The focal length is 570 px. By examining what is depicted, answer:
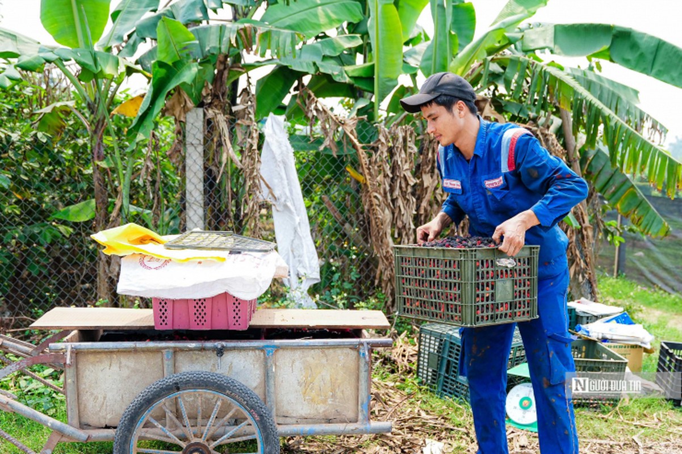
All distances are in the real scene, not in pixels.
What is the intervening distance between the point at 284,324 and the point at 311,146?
3222 millimetres

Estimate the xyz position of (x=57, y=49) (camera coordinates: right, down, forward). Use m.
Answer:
(-2.54, -1.59, 5.12)

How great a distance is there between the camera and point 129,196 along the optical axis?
6.24 metres

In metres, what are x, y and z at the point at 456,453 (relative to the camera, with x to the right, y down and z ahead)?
(0.78, 1.53, 3.86)

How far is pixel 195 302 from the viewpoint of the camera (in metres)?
3.07

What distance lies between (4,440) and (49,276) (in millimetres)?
2617

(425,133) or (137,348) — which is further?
(425,133)

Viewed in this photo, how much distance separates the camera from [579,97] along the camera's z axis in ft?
19.6

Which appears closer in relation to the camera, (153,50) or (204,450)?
(204,450)

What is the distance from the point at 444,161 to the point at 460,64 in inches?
133

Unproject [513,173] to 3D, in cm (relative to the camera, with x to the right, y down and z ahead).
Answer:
(89, -28, 296)

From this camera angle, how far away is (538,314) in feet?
9.68

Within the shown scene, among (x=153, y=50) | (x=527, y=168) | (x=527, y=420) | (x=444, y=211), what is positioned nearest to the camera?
(x=527, y=168)

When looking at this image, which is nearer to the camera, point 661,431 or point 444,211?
point 444,211

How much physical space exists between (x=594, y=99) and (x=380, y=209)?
2.49 metres

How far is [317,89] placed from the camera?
6.64 metres

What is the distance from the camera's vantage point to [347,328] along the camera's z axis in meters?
3.41

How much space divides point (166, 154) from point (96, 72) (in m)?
1.03

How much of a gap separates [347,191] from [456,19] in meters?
2.67

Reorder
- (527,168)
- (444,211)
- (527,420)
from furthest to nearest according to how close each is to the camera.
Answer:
(527,420)
(444,211)
(527,168)

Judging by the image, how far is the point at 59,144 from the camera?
6035 mm

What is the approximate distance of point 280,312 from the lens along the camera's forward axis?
12.0ft

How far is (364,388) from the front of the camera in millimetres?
3080
